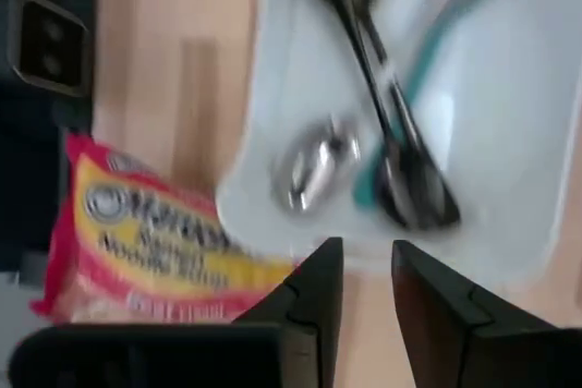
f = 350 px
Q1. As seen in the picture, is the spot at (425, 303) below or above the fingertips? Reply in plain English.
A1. In the picture, the spot at (425, 303) is below the fingertips.

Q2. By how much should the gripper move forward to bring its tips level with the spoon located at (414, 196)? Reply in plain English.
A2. The along-axis distance from the fingertips to the spoon located at (414, 196) works out to 4.2 inches.

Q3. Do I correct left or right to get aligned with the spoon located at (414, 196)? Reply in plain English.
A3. For alignment with the spoon located at (414, 196), the direction of travel is right.

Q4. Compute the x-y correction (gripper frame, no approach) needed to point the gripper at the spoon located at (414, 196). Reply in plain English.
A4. The in-plane displacement from the gripper axis to the spoon located at (414, 196) amounts to 1.5 inches to the right and 0.9 inches down.

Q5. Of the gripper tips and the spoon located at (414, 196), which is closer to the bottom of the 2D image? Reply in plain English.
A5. The gripper tips are nearer the bottom of the 2D image than the spoon located at (414, 196).

